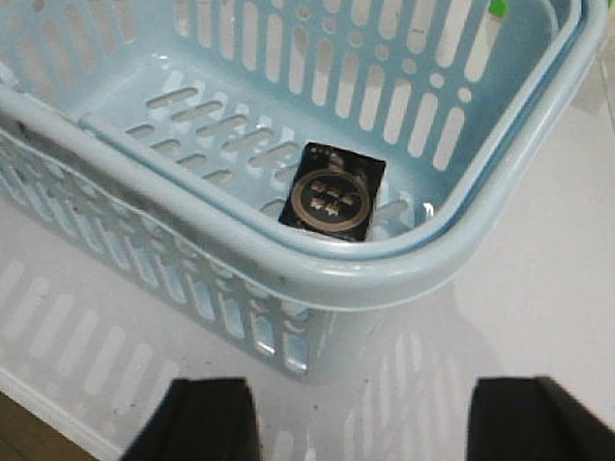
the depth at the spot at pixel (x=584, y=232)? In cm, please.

46.6 centimetres

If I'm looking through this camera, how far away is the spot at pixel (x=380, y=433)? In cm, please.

38.0 centimetres

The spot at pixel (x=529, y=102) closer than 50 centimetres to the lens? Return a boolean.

true

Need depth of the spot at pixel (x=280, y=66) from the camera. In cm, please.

47.6 centimetres

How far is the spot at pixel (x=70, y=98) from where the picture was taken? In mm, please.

475 millimetres

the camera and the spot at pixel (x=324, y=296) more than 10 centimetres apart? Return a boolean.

true

